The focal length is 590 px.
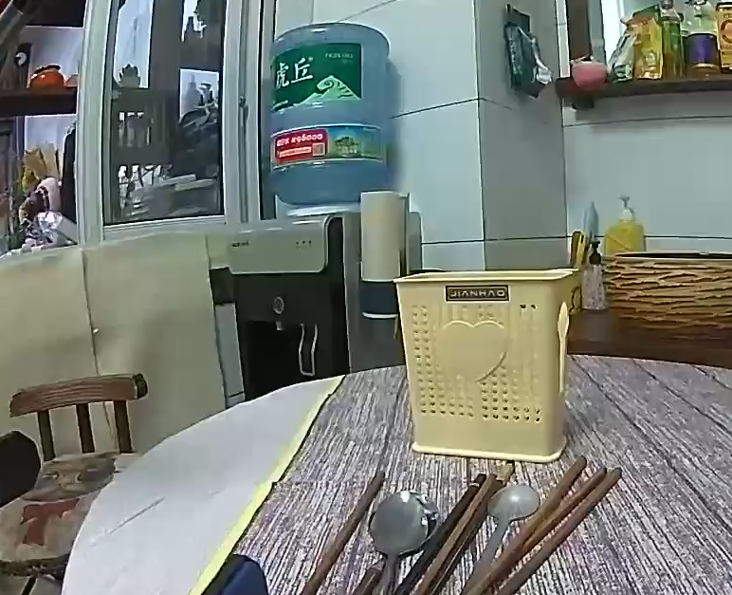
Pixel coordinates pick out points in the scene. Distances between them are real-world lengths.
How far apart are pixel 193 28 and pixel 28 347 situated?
0.819 m

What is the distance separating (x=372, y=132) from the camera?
1.179m

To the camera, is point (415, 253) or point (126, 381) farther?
point (415, 253)

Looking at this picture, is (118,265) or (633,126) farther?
(633,126)

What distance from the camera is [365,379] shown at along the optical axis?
0.793 metres

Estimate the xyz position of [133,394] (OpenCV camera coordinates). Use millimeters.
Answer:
(-390, 142, 903)

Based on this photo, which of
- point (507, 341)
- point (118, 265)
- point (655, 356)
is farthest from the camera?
point (118, 265)

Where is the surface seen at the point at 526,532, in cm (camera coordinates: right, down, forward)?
(9.5, 14.2, 32.3)

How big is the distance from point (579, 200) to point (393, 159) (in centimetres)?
49.7

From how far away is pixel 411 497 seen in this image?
0.366 m

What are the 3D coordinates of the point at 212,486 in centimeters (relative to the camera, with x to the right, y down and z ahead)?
(-13.6, 15.4, 47.0)

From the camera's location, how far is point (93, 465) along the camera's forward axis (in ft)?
2.764

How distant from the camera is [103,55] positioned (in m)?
1.072

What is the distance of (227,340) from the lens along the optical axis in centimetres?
129.4

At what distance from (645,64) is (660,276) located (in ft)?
1.987

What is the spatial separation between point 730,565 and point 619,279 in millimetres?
791

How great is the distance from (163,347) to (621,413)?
0.935m

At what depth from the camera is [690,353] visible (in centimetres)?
83.2

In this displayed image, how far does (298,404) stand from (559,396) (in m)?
0.335

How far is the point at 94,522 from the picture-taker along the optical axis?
0.410 m

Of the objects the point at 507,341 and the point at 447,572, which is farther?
the point at 507,341

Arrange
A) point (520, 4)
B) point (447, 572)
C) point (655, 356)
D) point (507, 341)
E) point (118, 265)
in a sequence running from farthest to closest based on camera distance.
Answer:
point (520, 4), point (118, 265), point (655, 356), point (507, 341), point (447, 572)

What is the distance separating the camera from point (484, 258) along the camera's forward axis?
1172mm
